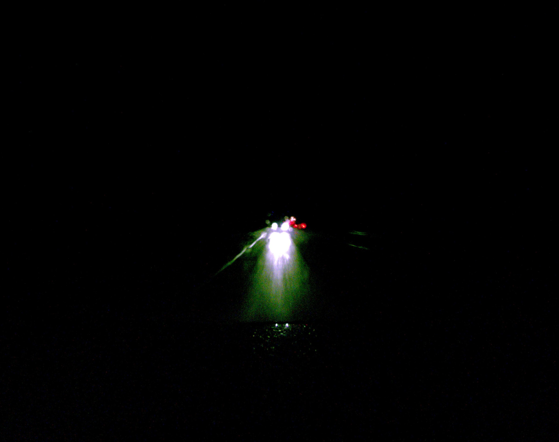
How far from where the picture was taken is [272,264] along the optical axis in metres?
7.81

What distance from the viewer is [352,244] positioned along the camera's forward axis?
13.8 metres

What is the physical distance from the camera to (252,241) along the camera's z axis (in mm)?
14792

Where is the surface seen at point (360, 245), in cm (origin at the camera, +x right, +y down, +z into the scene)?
(555, 154, 1362)

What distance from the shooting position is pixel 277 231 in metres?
31.2

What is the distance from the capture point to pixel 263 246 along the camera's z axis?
13.2m

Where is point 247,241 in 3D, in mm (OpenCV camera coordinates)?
(-2481, 1338, 14710)

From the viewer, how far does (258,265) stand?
25.0 ft

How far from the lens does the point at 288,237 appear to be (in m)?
19.3

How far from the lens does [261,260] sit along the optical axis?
27.7ft

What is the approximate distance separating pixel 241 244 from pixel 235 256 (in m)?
3.59

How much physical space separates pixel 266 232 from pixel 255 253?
15.5m

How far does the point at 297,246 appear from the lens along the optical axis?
12802 millimetres

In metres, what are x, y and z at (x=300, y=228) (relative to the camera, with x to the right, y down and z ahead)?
(3.49, 0.98, 34.69)
